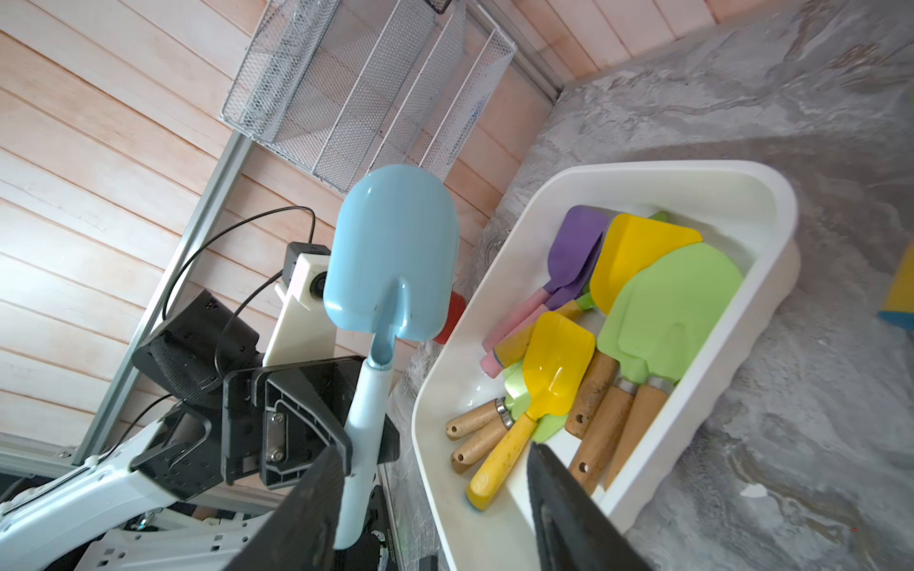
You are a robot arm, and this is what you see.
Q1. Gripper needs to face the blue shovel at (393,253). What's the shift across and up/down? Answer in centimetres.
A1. left 2.3; up 3.1

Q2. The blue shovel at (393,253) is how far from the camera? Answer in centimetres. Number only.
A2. 15.3

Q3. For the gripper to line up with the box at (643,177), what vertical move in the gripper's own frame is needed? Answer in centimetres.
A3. up 3.9

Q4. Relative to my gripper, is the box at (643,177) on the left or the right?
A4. right

